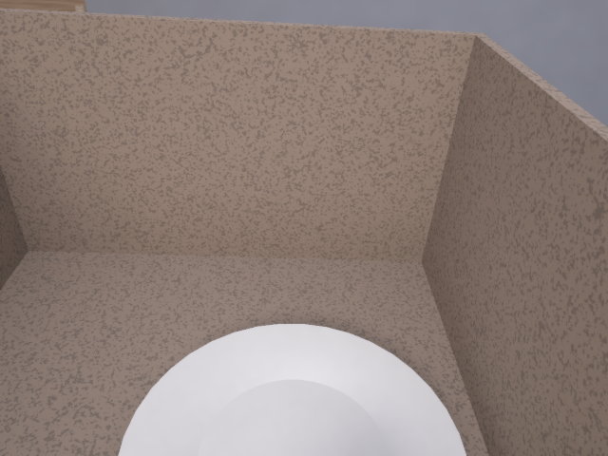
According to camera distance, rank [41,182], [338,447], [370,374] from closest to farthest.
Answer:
[338,447]
[370,374]
[41,182]

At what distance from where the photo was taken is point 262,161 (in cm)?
42.8

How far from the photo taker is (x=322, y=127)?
412 mm

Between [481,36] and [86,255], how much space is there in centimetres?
39.4

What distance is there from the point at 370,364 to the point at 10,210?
0.34 m

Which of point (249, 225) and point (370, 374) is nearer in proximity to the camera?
point (370, 374)

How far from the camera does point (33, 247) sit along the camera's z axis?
47.4 centimetres

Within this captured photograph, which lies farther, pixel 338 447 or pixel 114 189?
pixel 114 189

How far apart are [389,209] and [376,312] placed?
9.5cm

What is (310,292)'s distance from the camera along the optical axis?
1.474ft

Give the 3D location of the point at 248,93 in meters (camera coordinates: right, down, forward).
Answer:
(-0.044, -0.107, 0.394)

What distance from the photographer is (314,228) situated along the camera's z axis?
1.539ft

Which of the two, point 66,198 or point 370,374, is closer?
point 370,374

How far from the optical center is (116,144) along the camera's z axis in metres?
0.42

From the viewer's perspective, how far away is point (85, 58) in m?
0.38

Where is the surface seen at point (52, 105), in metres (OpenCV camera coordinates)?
(-0.201, -0.097, 0.396)

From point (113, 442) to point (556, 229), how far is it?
295mm

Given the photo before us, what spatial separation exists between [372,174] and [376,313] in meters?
0.12

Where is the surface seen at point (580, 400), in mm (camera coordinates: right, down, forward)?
(129, 80, 230)

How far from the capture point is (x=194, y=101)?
396mm

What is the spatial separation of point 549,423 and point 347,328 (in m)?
0.18

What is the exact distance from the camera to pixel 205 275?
46.1 cm

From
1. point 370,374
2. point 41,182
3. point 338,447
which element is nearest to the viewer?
point 338,447
